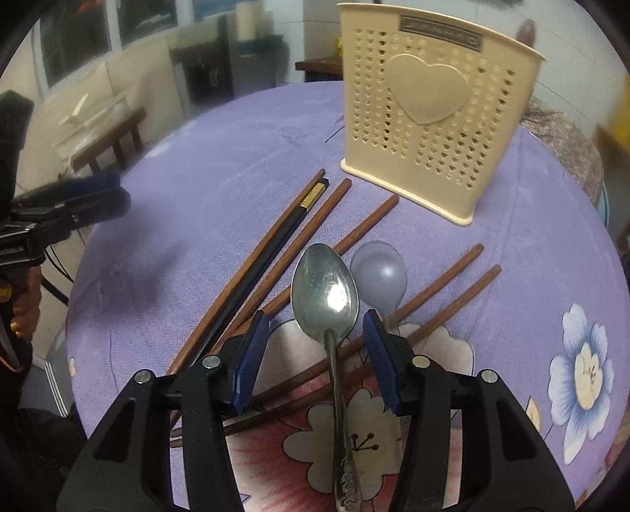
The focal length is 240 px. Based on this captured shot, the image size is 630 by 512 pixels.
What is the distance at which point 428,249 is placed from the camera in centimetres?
16.0

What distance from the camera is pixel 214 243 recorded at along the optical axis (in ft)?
0.549

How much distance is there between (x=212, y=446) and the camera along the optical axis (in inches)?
1.55

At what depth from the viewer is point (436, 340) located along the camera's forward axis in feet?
0.400

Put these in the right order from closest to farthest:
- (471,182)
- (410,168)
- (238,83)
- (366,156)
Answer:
(471,182), (410,168), (366,156), (238,83)

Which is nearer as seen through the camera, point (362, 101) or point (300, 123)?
point (362, 101)

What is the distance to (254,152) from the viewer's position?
240mm

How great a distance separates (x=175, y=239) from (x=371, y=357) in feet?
0.546

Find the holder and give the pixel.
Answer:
(433, 118)

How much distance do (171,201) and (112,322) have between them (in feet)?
0.411

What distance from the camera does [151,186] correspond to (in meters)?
0.220

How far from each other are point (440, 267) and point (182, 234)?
0.197 metres

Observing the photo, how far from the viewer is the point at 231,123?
29.7cm

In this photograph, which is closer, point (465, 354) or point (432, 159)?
point (465, 354)

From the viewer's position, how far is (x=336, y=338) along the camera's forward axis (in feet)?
0.397

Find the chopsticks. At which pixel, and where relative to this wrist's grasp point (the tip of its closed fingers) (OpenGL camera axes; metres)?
(268, 250), offset (-0.032, 0.039, -0.029)

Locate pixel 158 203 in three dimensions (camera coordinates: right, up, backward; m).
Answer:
(-0.156, 0.051, -0.200)

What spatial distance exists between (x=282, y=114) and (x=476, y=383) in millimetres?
358

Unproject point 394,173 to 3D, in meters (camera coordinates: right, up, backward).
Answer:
(0.066, 0.067, -0.186)

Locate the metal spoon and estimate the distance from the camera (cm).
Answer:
[325,293], 12.6 cm
